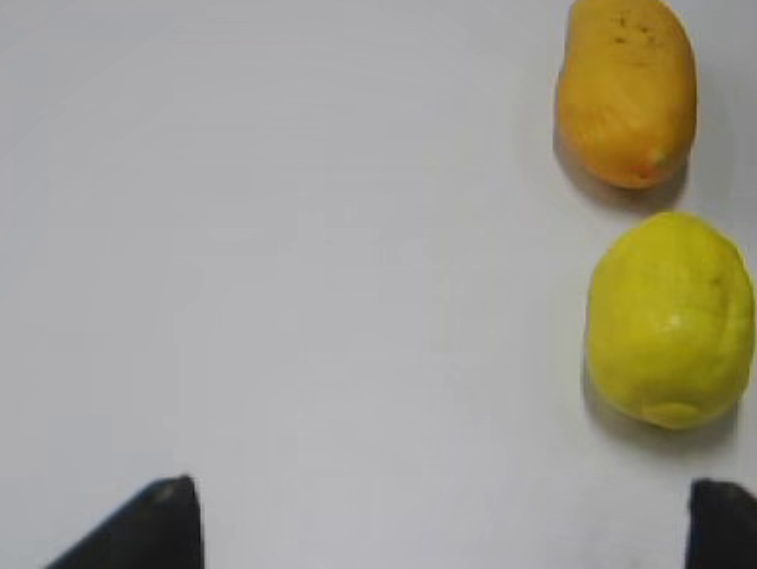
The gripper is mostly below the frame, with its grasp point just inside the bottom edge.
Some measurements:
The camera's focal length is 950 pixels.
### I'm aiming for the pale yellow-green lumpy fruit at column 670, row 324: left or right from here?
Right.

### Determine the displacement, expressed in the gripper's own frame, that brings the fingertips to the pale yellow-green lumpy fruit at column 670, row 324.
Right 8.5 centimetres / down 5.9 centimetres / forward 22.1 centimetres.

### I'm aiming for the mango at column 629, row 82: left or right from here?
Right.

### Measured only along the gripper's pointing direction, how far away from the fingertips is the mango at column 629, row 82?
34.0 centimetres.

